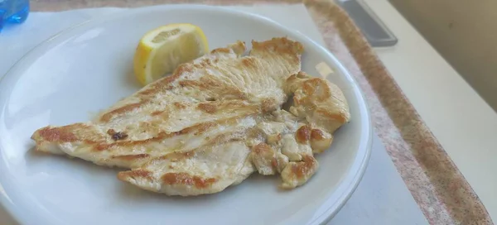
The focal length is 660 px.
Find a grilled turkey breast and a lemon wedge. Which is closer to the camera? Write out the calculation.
Grilled turkey breast: pixel (213, 122), depth ≈ 38.8 cm
Lemon wedge: pixel (167, 50), depth ≈ 44.7 cm
Compare the depths: 38.8 < 44.7
Answer: grilled turkey breast
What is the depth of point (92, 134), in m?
0.38
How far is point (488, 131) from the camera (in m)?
0.47
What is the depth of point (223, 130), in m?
0.39
